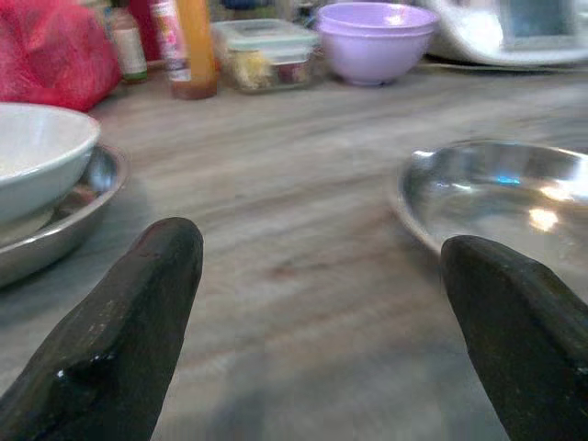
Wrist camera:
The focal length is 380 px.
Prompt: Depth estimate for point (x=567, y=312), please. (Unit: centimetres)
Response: 6.3 cm

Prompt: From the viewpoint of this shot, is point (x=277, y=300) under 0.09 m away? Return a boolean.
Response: False

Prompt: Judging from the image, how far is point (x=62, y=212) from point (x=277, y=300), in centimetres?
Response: 13.0 cm

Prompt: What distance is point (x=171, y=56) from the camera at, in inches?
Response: 15.7 in

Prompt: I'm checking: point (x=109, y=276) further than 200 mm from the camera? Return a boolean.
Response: False

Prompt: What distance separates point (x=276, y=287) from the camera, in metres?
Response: 0.186 m

